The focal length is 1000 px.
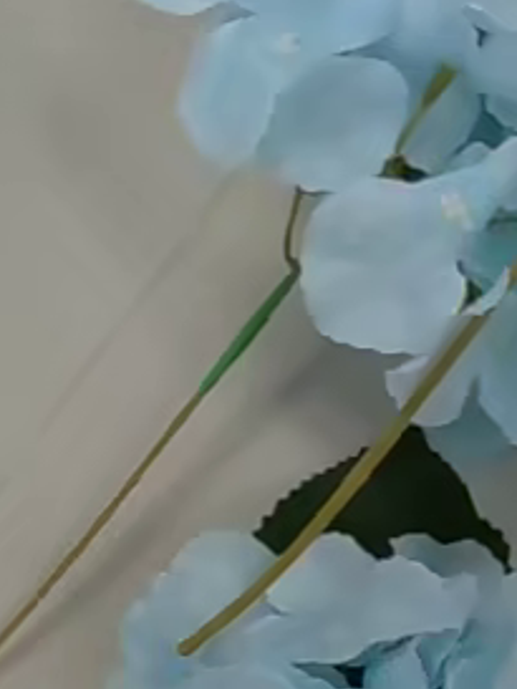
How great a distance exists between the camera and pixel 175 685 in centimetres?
23.2

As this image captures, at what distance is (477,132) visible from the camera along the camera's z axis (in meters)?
0.242

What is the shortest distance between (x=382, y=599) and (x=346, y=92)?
11.3 cm

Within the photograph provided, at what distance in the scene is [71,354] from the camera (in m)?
0.334

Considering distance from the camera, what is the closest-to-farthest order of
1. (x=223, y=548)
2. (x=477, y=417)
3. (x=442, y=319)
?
(x=442, y=319)
(x=223, y=548)
(x=477, y=417)

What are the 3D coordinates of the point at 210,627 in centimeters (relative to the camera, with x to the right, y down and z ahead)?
(-1.1, 6.5, 22.2)

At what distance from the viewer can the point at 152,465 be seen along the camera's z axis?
0.315 m

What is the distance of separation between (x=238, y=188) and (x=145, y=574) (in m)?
0.126

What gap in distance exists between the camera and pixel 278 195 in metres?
0.322

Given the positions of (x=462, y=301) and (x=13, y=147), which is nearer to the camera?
(x=462, y=301)

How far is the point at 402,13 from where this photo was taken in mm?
212

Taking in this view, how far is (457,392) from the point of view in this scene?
9.04 inches

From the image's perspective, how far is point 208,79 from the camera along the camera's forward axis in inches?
9.19

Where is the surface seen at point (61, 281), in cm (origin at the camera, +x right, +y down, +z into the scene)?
(-6.6, -2.0, 34.2)

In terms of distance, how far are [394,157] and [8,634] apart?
0.640ft

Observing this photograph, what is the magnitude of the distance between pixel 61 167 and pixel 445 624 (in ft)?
0.701

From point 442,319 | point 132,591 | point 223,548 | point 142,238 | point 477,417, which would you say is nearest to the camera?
point 442,319

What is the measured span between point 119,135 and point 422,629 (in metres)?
0.206

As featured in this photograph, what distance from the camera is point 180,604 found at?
240mm

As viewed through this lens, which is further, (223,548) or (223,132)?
(223,548)

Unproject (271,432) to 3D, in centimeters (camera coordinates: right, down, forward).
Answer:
(0.4, 2.7, 30.4)

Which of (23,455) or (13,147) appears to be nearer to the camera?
(23,455)

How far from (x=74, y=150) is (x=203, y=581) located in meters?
0.172
